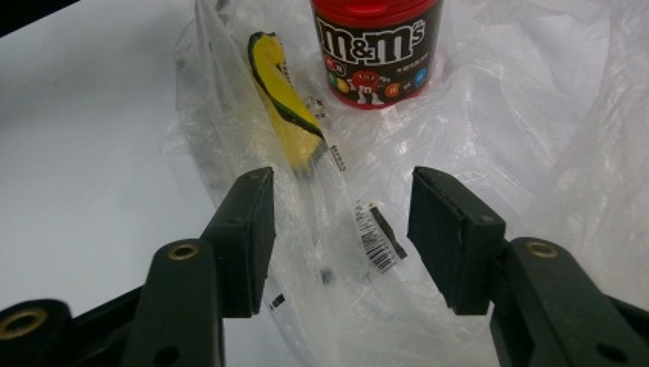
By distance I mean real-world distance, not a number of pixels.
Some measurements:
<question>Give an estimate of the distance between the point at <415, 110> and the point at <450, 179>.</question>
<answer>Around 0.109 m.</answer>
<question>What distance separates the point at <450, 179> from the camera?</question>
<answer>Around 0.086 m.</answer>
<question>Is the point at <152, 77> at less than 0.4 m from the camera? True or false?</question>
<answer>True.</answer>
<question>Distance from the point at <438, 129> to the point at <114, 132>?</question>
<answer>Around 0.213 m.</answer>
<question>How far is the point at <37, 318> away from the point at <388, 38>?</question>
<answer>Around 0.150 m.</answer>
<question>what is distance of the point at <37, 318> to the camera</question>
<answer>Around 0.057 m.</answer>
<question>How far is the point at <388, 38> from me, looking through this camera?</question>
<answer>Around 0.150 m.</answer>
